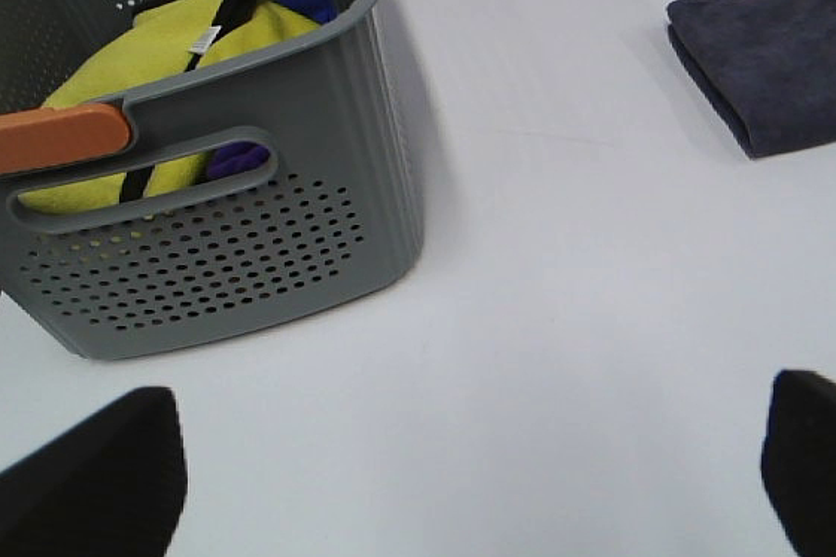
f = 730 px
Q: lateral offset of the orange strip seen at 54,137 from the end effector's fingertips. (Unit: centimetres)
Close to 16.0 cm left.
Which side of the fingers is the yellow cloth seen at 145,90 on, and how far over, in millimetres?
Close to 125 mm left.
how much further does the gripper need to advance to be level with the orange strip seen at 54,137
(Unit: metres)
Around 0.188 m forward.
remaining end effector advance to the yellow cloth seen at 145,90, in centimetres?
19.6 cm ahead.
